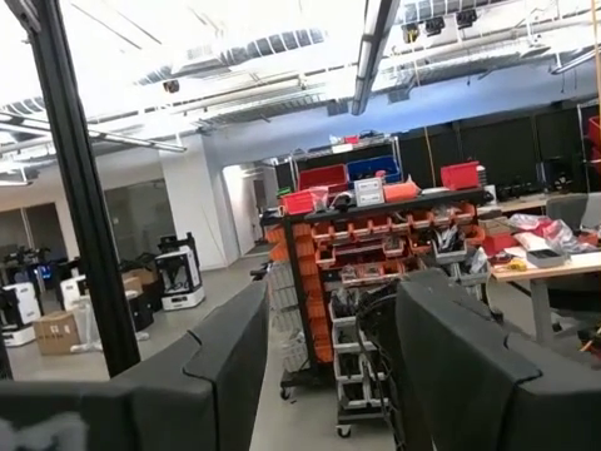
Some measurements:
which of point (128, 421) and point (251, 138) does the camera see from farther away
point (251, 138)
which of point (307, 363) and point (445, 372) does the camera see from farther away
point (307, 363)
which of point (445, 228) and point (385, 19) does the camera see from farther away
point (385, 19)
Quick one: depth of point (551, 163)? Round it.
14 feet
what's the real distance point (445, 228) to point (385, 19)
Round it.
5 feet
Please estimate how far point (445, 372) lies from point (251, 138). Round it.
18 feet
